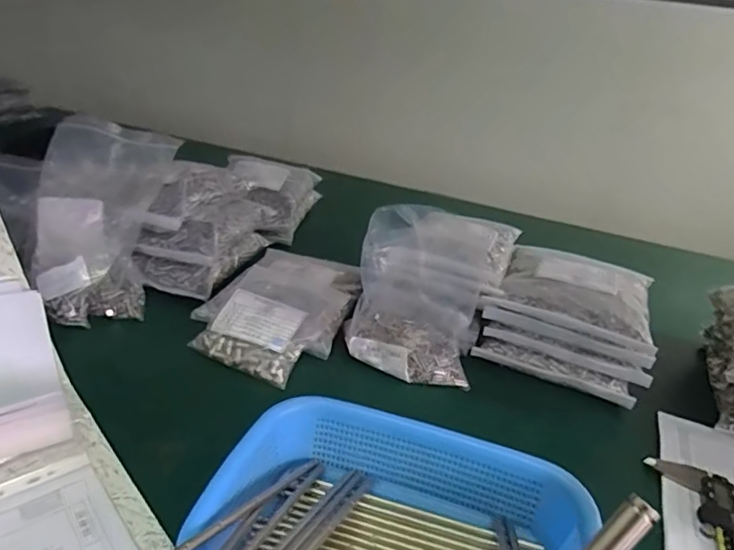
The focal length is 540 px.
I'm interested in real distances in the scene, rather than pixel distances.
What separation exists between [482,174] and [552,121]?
33.0 cm

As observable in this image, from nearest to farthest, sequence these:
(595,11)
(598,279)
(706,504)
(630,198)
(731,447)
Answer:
(706,504) → (731,447) → (598,279) → (595,11) → (630,198)

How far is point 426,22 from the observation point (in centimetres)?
176.1

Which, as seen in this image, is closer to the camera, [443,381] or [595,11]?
[443,381]

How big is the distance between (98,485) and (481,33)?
5.643ft

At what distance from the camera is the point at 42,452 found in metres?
0.495

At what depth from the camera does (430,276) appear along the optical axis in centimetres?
67.5

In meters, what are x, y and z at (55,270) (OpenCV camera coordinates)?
(-0.377, -0.006, 0.660)

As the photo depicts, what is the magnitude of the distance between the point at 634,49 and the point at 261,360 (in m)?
1.565

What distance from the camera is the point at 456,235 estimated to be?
0.660 meters

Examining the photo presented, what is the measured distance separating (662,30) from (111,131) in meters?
1.568

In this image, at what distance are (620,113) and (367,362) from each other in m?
1.476

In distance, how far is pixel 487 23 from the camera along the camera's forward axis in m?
1.722

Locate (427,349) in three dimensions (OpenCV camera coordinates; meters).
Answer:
(0.073, 0.090, 0.656)

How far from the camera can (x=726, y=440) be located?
1.958 feet

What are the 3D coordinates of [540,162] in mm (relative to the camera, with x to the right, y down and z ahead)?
(619, -400, 1943)

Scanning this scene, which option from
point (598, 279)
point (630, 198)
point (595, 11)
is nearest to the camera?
point (598, 279)

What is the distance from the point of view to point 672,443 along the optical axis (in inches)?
23.16

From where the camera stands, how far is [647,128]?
1.721 m

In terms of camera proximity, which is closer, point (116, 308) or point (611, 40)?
point (116, 308)

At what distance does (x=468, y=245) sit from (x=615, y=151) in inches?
54.26

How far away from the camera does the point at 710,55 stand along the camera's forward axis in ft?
5.110

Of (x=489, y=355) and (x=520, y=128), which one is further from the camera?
(x=520, y=128)
